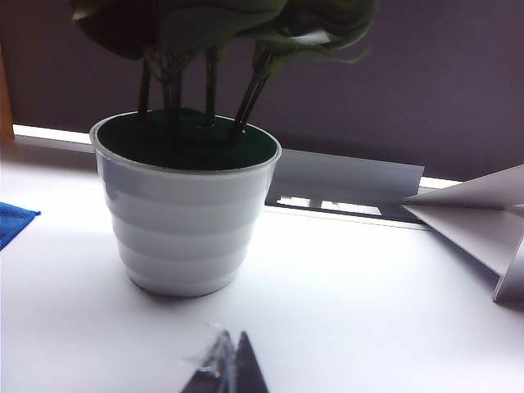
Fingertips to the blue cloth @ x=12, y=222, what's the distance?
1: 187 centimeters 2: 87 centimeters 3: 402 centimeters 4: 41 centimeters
4
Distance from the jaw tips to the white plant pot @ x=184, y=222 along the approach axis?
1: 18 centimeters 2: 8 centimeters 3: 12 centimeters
1
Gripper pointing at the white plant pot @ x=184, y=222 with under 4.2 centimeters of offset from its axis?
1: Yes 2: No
2
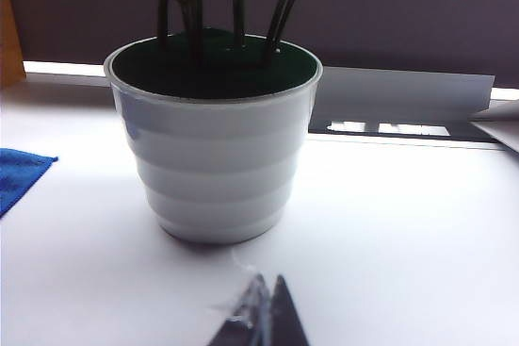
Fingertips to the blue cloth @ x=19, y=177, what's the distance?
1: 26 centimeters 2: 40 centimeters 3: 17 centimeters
2
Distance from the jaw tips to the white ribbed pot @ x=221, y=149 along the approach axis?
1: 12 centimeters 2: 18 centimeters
2
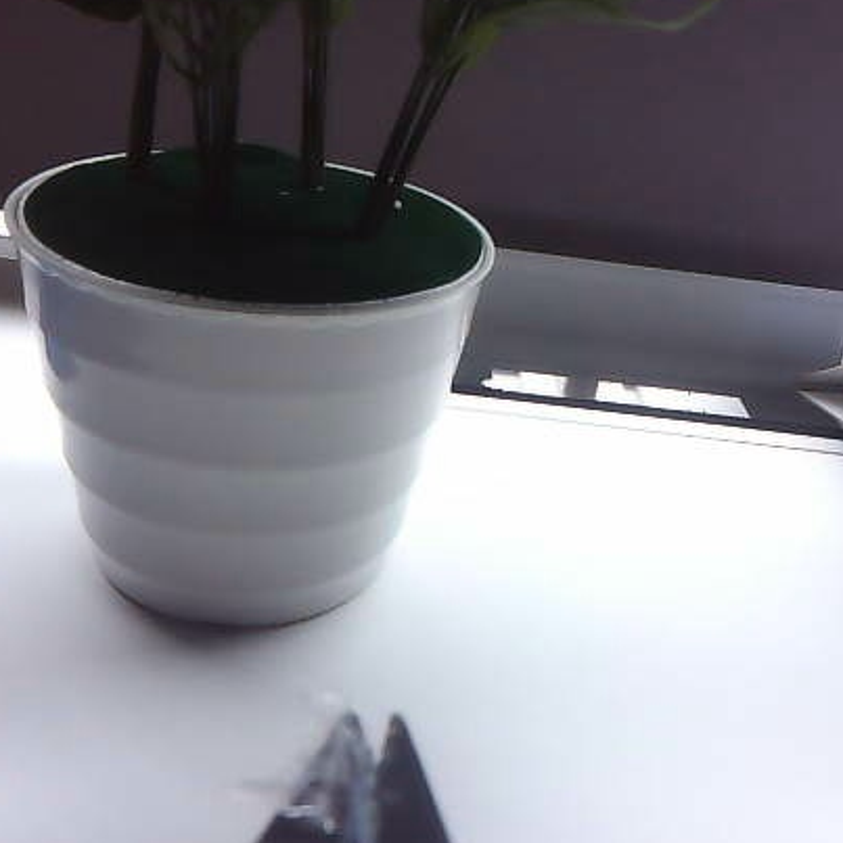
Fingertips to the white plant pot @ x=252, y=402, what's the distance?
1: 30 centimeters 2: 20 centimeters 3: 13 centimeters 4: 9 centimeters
2
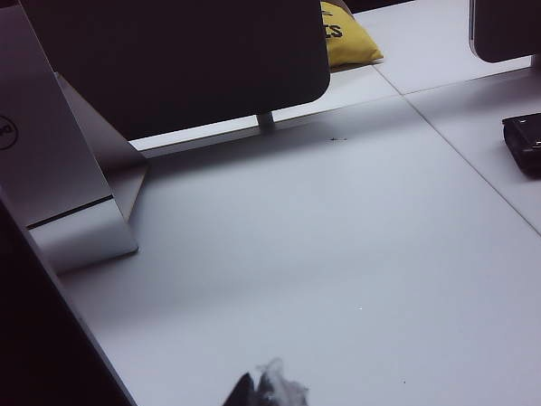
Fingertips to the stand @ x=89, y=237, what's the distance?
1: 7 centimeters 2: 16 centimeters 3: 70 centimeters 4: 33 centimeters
4
